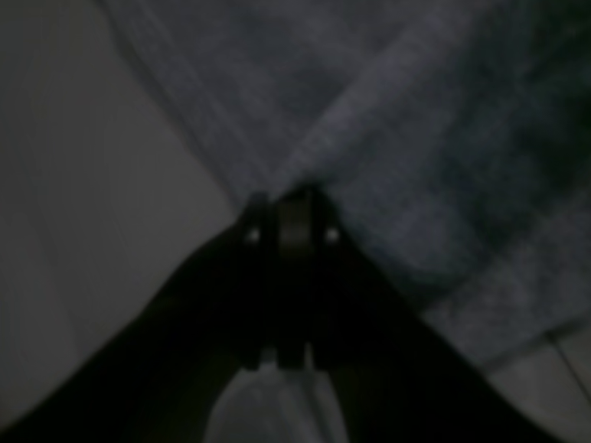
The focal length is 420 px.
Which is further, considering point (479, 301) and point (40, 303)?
point (40, 303)

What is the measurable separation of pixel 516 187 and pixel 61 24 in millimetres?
280

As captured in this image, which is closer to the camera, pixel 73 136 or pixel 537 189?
pixel 537 189

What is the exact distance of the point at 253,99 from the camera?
0.19 metres

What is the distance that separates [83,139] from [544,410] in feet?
0.88

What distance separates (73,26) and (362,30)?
194 millimetres

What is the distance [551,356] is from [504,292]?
0.03m

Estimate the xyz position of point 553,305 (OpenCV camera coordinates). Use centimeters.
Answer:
(7.7, 2.5, 12.4)

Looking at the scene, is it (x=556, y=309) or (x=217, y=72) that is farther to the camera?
(x=217, y=72)

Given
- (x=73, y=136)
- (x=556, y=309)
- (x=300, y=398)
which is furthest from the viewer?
(x=73, y=136)

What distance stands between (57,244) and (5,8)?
0.595 ft

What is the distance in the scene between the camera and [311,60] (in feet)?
0.58

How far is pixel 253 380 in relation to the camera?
189 mm

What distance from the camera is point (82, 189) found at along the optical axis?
25.9 cm

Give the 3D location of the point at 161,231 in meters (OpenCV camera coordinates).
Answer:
(-0.072, 0.006, 0.223)

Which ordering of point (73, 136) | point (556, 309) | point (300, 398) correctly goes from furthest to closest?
point (73, 136), point (300, 398), point (556, 309)

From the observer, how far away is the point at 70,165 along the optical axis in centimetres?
26.5

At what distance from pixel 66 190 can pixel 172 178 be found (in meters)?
0.10

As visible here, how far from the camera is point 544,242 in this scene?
0.414 ft

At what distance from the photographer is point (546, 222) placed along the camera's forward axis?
12.7 cm

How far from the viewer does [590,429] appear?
124 millimetres

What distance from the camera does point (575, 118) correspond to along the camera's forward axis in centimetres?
12.4

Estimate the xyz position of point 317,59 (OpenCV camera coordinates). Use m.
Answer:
(0.009, -0.066, 0.174)
